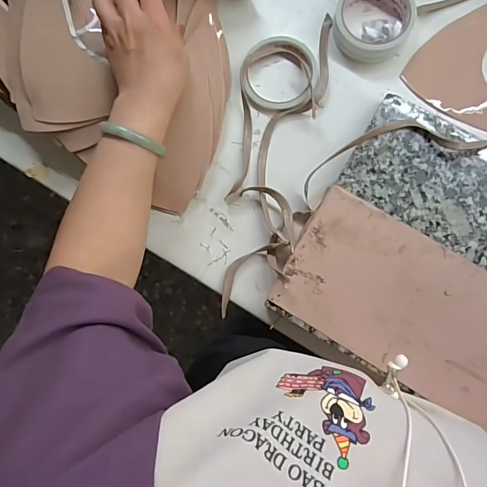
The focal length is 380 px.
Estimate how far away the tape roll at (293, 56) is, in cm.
45.5
